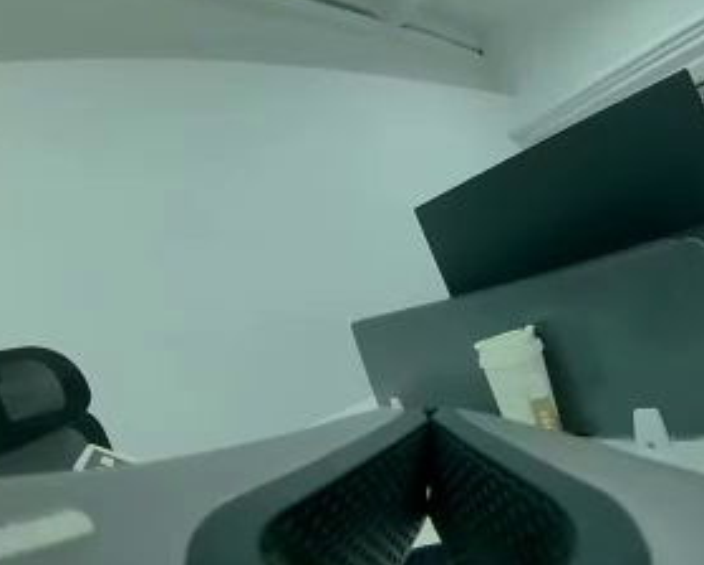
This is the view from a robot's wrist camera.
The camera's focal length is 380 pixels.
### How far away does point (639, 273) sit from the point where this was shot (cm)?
Depth: 35.5 centimetres.

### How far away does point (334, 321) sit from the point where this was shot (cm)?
Depth: 194.5 centimetres.

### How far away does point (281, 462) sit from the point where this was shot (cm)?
Depth: 7.8 centimetres.

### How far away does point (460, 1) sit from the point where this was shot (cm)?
Depth: 285.3 centimetres.

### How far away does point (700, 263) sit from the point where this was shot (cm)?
Depth: 29.2 centimetres.

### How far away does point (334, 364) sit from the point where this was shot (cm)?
Depth: 188.7 centimetres.

